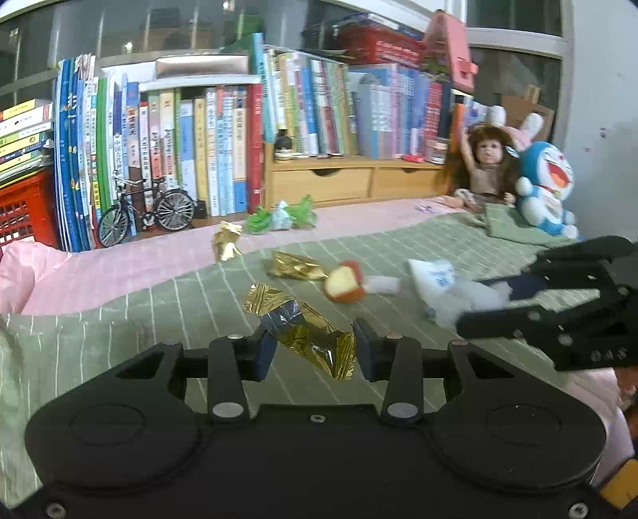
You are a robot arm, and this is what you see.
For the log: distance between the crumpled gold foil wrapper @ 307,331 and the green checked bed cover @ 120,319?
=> roughly 226 millimeters
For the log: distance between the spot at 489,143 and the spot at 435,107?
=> roughly 174 millimeters
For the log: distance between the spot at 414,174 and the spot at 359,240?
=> roughly 347 millimeters
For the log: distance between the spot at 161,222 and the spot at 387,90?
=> roughly 522 millimeters
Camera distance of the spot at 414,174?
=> roughly 692 millimeters
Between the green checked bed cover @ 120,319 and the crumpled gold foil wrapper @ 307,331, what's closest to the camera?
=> the crumpled gold foil wrapper
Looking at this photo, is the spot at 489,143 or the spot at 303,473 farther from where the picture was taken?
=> the spot at 489,143
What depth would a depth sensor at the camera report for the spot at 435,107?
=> roughly 676 millimeters
